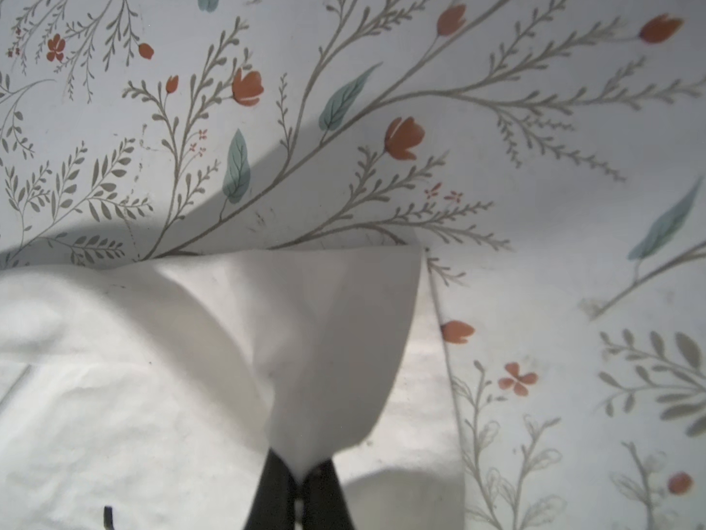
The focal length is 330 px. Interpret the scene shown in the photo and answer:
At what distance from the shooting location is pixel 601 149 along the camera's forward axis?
12.4 cm

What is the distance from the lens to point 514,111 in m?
0.126

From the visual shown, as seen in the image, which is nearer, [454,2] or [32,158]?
[454,2]

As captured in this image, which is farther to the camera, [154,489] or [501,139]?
[154,489]

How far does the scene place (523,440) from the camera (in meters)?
0.138

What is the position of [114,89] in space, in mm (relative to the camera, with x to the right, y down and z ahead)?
(-128, -88, 155)

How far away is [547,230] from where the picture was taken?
129 millimetres

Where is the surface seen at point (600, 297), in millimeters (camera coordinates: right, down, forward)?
(84, 10, 128)

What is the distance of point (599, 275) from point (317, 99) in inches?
4.79

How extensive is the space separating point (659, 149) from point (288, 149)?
129 mm

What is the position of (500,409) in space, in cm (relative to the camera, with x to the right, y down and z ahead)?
(5.5, 5.2, 13.8)

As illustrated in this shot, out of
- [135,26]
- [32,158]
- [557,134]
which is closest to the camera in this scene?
[557,134]

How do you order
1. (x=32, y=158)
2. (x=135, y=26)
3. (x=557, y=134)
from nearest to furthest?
(x=557, y=134), (x=135, y=26), (x=32, y=158)

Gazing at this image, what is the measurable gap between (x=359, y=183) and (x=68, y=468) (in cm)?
23.6

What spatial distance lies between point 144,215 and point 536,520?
0.216 meters

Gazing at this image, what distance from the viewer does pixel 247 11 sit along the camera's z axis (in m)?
0.138

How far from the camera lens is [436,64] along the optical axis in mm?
129

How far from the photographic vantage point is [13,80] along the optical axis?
167 mm

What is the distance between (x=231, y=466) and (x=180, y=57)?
0.630 feet

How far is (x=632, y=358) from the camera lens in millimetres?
129

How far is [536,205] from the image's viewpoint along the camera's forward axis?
0.422 feet

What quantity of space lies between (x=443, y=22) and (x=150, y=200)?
0.153m

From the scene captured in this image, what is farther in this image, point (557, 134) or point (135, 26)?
point (135, 26)
